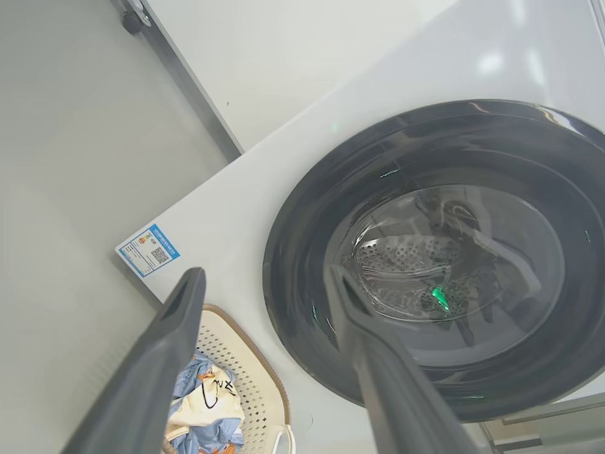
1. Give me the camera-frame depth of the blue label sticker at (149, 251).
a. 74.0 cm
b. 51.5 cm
b.
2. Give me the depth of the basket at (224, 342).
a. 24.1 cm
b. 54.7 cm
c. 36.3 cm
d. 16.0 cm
b.
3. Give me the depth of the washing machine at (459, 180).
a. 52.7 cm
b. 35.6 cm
b.
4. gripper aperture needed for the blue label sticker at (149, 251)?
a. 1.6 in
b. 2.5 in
b.
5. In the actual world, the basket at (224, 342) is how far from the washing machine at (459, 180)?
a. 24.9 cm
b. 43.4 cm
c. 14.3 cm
b.
